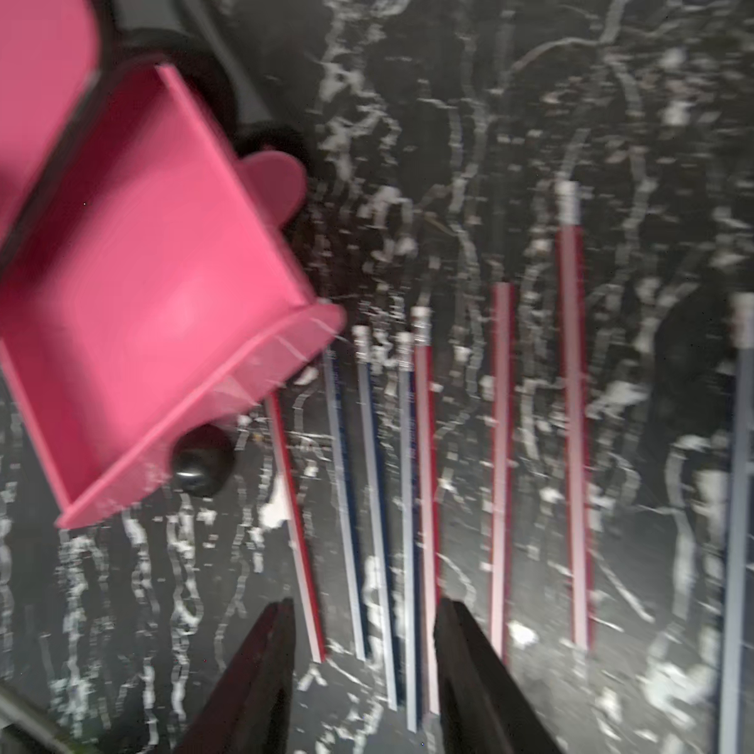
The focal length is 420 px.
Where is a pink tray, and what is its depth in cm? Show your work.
Position in the image: (155, 312)
Opposite edges: (11, 389), (290, 157)
Size in pixels = √((290 - 11)² + (389 - 157)²) = 363 px
True size ≈ 18.8 cm
Depth = focal length · true size / size in pixels = 420 · 18.8 / 363 = 21.8 cm
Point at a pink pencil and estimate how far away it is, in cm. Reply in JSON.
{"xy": [570, 242], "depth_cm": 18.9}
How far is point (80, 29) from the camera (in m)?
0.141
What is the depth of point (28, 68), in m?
0.142
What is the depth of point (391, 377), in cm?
23.2
